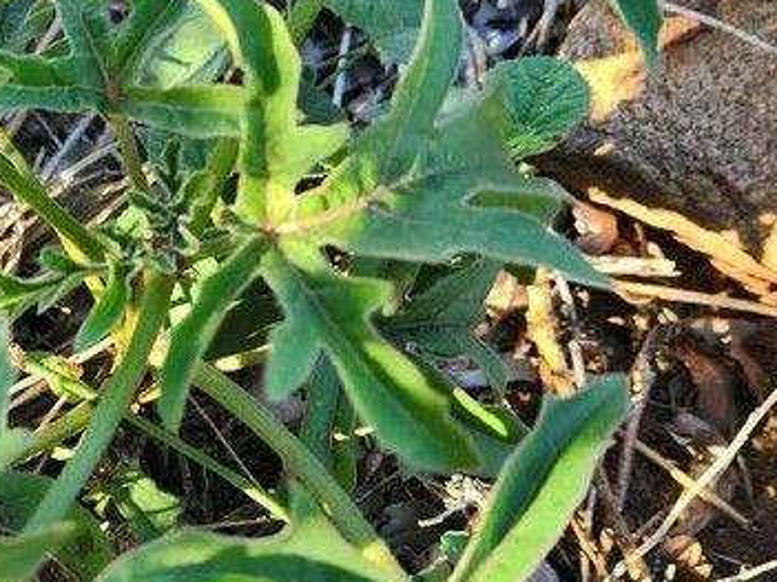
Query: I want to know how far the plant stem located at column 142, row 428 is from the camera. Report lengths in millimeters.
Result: Approx. 551 millimeters
